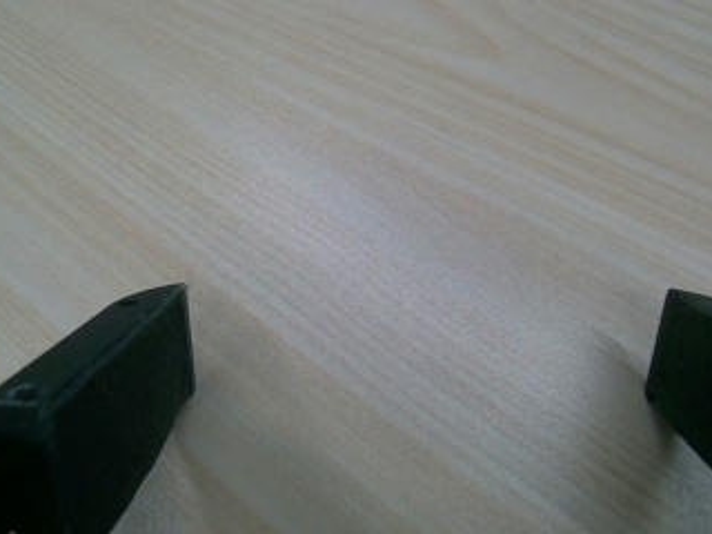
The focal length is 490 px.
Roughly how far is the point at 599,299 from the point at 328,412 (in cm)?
6.4

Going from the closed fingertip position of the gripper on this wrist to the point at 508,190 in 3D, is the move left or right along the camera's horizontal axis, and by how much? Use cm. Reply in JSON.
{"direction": "right", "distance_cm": 2.6}

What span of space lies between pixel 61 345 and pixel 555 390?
0.284 ft

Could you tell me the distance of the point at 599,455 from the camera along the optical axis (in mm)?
91

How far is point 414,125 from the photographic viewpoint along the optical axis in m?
0.13

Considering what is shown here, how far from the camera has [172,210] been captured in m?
0.12

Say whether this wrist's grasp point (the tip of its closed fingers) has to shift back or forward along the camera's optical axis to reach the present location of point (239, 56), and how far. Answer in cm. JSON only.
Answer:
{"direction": "forward", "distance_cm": 3.2}

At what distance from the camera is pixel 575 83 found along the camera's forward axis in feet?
0.45

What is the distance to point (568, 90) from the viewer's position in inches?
5.30

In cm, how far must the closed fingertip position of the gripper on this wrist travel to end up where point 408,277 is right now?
0.5

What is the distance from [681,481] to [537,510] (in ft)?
0.09

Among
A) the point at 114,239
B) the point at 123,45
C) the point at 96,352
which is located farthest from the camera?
the point at 123,45

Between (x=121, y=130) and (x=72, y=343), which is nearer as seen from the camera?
(x=72, y=343)

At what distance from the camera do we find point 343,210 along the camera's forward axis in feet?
0.39

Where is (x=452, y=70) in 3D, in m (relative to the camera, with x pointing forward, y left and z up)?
(0.139, -0.028, 0.057)

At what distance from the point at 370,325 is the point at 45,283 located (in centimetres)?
7.4

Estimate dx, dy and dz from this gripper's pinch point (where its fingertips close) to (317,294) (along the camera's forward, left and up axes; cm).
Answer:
(-0.4, 2.1, 0.0)

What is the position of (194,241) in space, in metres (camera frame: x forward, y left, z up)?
(0.115, 0.038, 0.006)

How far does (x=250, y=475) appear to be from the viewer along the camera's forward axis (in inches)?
3.60

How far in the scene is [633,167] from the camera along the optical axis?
0.399ft

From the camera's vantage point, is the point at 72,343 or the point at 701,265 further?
the point at 701,265

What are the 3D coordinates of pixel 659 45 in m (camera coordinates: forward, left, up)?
(0.142, -0.092, 0.067)

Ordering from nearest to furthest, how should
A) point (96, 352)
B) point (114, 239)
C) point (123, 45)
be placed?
1. point (96, 352)
2. point (114, 239)
3. point (123, 45)

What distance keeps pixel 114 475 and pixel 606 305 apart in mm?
98

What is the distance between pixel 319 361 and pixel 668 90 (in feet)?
0.41

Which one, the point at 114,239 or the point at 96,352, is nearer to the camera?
the point at 96,352

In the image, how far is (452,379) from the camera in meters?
0.10
